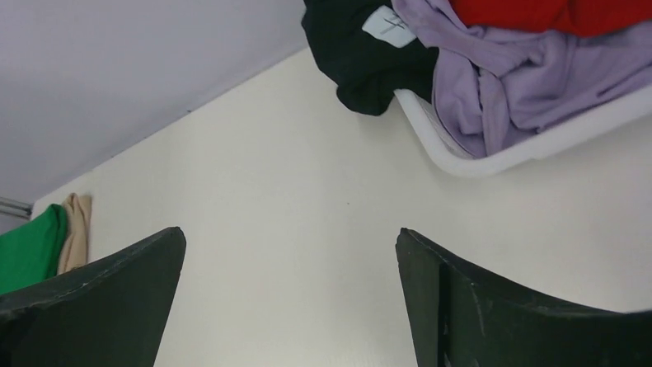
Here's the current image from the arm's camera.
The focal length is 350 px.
(1) Q: how far are the fingertips from the basket at (482,163) (mm)? Return JSON.
Solution: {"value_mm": 183}
